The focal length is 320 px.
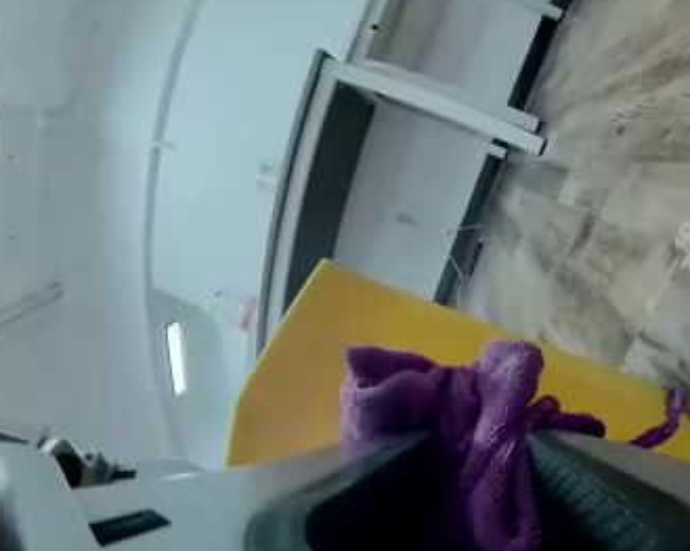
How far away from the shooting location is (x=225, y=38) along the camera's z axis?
1723 millimetres

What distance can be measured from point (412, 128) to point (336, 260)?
33.56 inches

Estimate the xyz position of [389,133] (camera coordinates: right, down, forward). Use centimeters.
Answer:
(19.1, -74.7, 159.8)

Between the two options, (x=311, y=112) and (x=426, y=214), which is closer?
(x=311, y=112)

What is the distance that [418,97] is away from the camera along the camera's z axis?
85.2cm

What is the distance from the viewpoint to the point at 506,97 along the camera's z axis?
1.353 metres

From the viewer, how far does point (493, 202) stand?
1.340 m

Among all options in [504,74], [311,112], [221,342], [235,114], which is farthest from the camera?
[221,342]

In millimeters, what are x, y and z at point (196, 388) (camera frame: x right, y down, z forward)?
(-1550, 1097, 3273)

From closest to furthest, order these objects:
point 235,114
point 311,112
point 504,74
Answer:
point 311,112, point 504,74, point 235,114

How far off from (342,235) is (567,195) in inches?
56.03

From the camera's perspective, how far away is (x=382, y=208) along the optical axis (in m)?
1.750

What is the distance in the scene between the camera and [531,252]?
2.052ft

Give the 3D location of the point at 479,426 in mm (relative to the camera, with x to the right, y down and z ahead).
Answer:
(41, 51, 93)

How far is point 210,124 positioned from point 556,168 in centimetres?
195.3

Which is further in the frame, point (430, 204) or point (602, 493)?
point (430, 204)

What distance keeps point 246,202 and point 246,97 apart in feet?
1.944

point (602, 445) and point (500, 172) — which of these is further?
point (500, 172)

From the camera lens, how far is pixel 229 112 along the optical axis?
6.041 ft

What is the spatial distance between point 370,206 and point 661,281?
161.8cm

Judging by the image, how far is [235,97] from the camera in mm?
1802

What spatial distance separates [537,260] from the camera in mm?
574

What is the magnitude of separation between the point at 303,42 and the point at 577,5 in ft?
4.535
